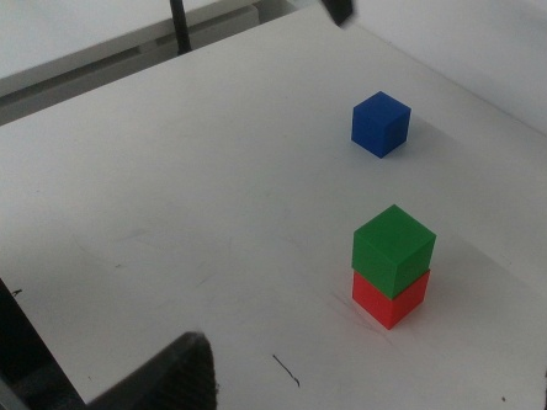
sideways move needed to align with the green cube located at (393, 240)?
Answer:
Right by 2.6 centimetres
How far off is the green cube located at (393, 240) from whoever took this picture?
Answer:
47.1 centimetres
